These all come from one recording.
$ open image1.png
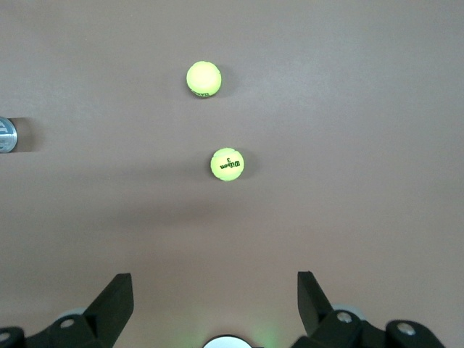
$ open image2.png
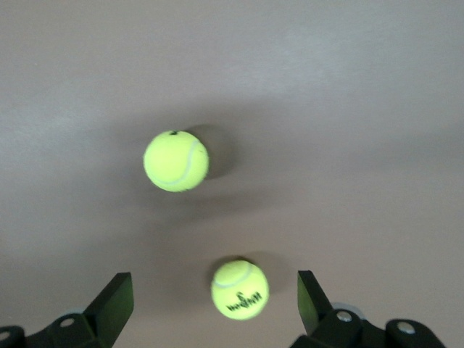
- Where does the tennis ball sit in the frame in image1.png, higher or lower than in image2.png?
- Higher.
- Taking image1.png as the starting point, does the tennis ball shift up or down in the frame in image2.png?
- Down.
